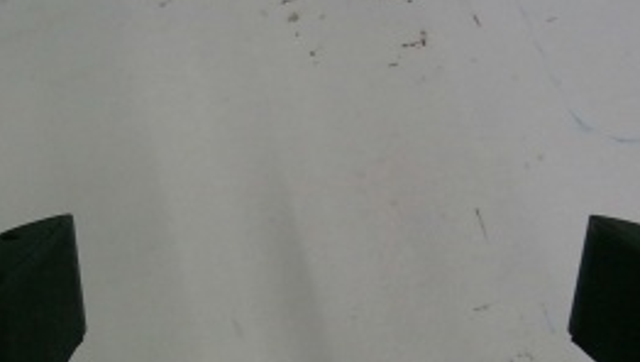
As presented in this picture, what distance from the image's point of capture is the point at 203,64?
0.270 metres

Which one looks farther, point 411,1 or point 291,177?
point 411,1

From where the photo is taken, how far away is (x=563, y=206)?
10.43 inches

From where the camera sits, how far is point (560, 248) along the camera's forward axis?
10.22 inches

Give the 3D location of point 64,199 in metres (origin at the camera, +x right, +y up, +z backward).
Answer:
(-0.123, -0.009, -0.247)

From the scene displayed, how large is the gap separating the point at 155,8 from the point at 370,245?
0.542ft

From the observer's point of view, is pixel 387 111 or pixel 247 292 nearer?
pixel 247 292

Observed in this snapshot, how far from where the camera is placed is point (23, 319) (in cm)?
7.2

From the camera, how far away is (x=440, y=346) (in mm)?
243

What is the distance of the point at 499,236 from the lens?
259mm

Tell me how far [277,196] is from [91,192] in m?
0.090

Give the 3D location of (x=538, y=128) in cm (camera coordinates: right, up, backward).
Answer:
(10.8, 2.6, -27.4)

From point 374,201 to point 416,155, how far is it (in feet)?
0.104

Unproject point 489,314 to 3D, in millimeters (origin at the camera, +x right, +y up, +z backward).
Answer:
(78, -62, -249)

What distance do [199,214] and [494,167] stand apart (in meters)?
0.145

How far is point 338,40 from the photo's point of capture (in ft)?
0.915

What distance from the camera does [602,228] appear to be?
0.093m

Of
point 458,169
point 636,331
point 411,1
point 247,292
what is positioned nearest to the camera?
point 636,331

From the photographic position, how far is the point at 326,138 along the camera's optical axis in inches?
10.42

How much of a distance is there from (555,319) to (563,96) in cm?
11.1

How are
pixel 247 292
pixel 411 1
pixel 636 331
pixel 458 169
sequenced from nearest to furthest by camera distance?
pixel 636 331
pixel 247 292
pixel 458 169
pixel 411 1

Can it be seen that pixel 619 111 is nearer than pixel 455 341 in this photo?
No

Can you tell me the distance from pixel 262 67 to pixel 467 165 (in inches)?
4.45
